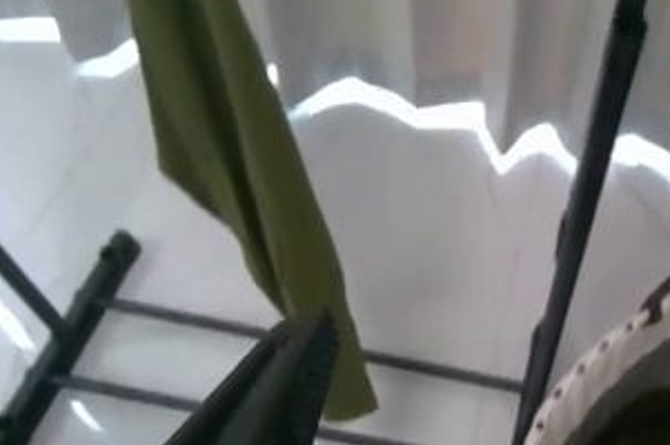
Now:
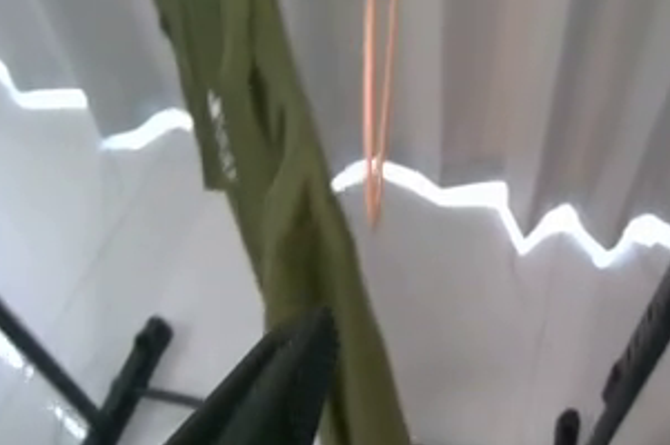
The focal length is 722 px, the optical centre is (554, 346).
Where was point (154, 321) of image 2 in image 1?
[121, 235]
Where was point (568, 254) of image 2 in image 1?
[548, 174]
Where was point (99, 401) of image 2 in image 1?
[62, 310]
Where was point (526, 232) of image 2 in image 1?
[503, 151]
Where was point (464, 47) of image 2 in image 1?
out of view
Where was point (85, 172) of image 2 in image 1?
[57, 100]
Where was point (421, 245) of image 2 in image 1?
[396, 166]
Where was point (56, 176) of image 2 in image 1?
[28, 102]
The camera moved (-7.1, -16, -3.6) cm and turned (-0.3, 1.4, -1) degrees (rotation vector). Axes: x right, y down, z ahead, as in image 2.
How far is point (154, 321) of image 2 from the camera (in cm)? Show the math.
Match in image 1: (121, 235)
Lens distortion: small
Without the rotation = (121, 235) rotated by (0.3, -1.4, 1) degrees = (98, 222)
Disparity in y = 222 − 321 = -99 px
Pixels from centre = 222 − 346 = -124 px
Depth = (focal length × move down − pixels from centre × move ahead) ÷ disparity = (722 × (-16) − (-124) × (-3.6)) ÷ (-99) = (-11552 − 446.4) ÷ (-99) = -11998.4 ÷ (-99) = 121.2 cm
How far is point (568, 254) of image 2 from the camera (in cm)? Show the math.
Match in image 1: (548, 174)
Lens distortion: small
Without the rotation = (548, 174) rotated by (0.3, -1.4, 1) degrees = (533, 170)
Disparity in y = 170 − 254 = -84 px
Pixels from centre = 170 − 346 = -176 px
Depth = (focal length × move down − pixels from centre × move ahead) ÷ disparity = (722 × (-16) − (-176) × (-3.6)) ÷ (-84) = (-11552 − 633.6) ÷ (-84) = -12185.6 ÷ (-84) = 145.1 cm
